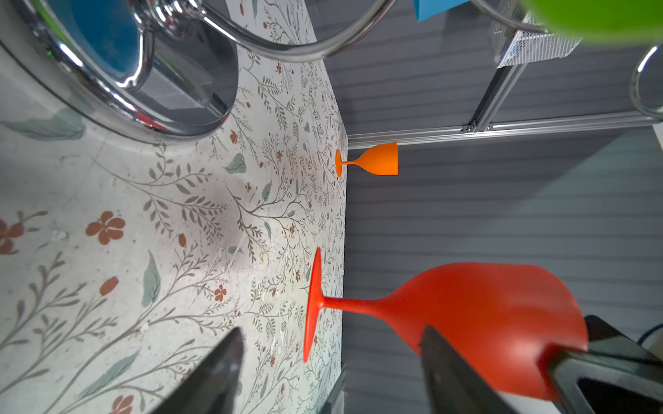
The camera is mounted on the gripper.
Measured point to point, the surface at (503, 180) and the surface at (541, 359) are 77.3 centimeters apart.
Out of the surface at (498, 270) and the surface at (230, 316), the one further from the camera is the surface at (230, 316).
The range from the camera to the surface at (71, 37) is 9.8 centimeters.
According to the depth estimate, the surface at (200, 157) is 18.9 centimeters from the camera.
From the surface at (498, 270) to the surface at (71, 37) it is 25.9 centimeters.
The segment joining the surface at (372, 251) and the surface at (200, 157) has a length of 68.6 centimeters.
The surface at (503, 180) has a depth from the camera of 75.7 centimeters.
